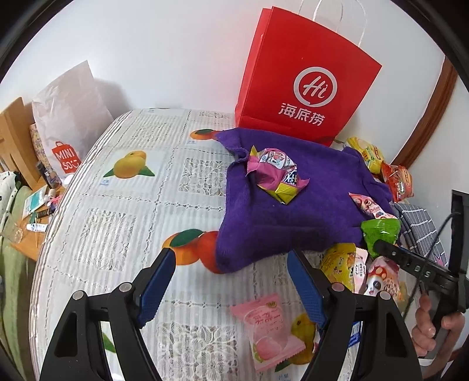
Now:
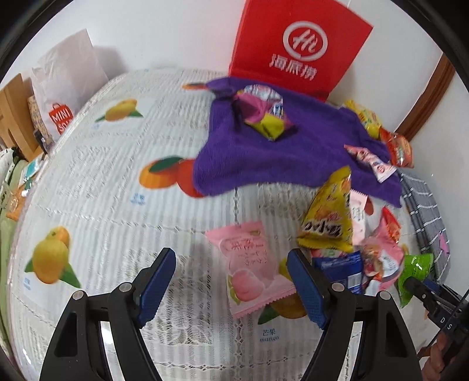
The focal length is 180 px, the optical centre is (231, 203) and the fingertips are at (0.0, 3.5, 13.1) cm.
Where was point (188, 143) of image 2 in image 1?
[205, 213]
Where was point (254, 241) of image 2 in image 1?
[272, 313]
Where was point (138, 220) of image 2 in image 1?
[167, 297]
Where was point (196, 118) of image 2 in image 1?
[209, 180]
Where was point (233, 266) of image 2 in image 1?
[256, 335]
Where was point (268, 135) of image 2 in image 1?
[281, 200]
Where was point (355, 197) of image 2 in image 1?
[358, 254]
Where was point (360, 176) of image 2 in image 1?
[363, 229]
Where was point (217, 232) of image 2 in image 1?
[241, 307]
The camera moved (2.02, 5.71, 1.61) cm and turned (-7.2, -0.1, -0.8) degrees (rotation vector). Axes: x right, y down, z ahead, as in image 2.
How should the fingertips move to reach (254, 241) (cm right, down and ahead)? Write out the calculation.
Same point in image 1: (272, 313)
Lens distortion: too large to triangulate
Estimated depth ≈ 14.4 cm
Right of the camera = (x - centre x) × depth / focal length = (254 - 231) × 14.4 / 180 = 1.8 cm
Down from the camera = (y - centre y) × depth / focal length = (241 - 203) × 14.4 / 180 = 3.0 cm
From the fingertips = (right, down, depth) - fingertips = (1.8, 3.0, 14.4) - (0.0, 3.5, 13.1) = (1.8, -0.5, 1.3) cm
Between the fingers? maybe
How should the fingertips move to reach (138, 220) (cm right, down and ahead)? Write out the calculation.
Same point in image 1: (167, 297)
Lens distortion: too large to triangulate
Estimated depth ≈ 15.0 cm
Right of the camera ≈ -8.5 cm
Down from the camera ≈ 1.6 cm
From the fingertips = (right, down, depth) - fingertips = (-8.5, 1.6, 15.0) - (0.0, 3.5, 13.1) = (-8.5, -1.9, 1.9) cm
Between the fingers? no
